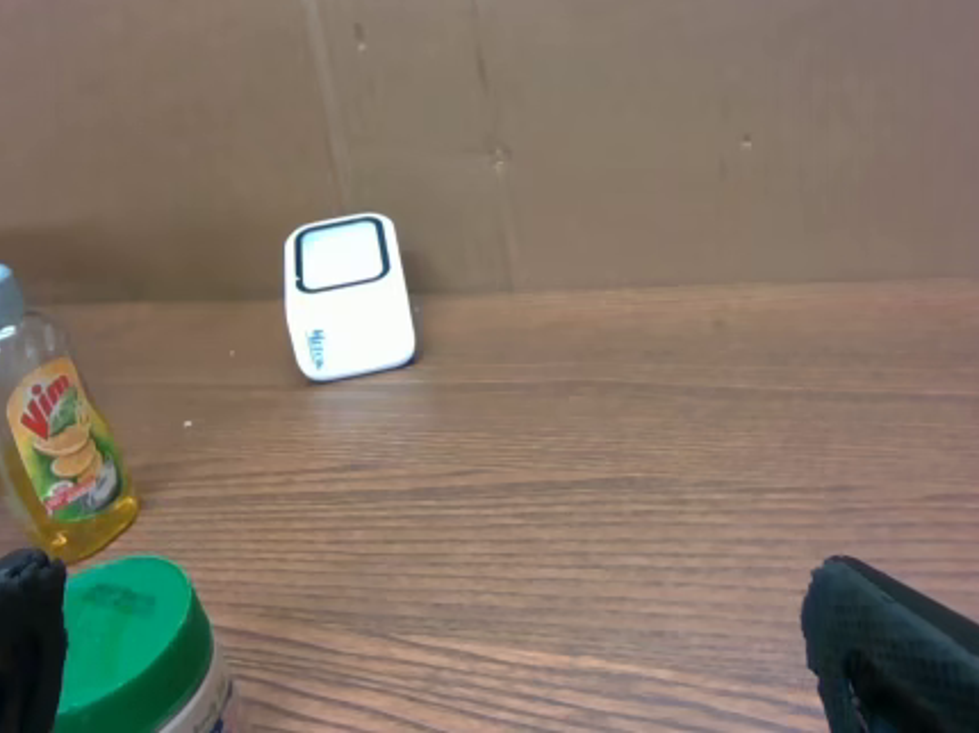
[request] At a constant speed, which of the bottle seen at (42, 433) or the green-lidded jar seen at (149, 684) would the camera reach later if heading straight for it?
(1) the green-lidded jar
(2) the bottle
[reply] (2) the bottle
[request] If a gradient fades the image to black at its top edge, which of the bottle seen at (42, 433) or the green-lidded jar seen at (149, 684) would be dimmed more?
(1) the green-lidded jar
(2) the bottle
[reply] (2) the bottle
